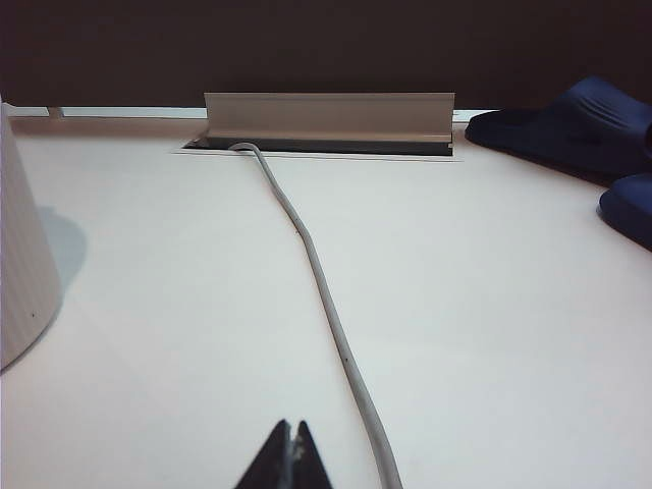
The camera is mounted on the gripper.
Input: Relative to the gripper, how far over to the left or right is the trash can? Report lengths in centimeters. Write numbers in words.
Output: Left: twenty centimetres.
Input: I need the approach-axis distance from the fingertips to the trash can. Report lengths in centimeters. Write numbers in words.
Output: Eighteen centimetres.
